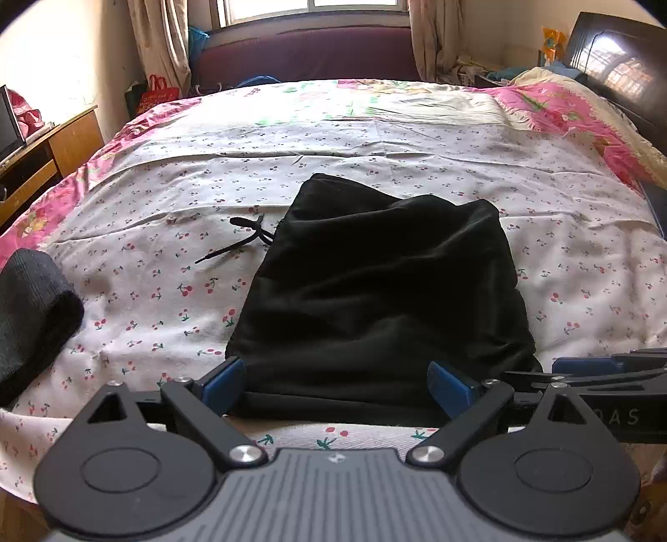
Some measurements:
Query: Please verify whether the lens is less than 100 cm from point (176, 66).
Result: No.
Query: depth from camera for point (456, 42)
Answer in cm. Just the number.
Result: 150.1
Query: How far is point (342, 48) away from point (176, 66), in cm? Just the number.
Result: 118.5
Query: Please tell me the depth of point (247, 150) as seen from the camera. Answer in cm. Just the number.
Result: 50.6
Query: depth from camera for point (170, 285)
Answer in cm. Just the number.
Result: 27.9
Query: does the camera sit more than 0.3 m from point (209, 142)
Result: Yes.
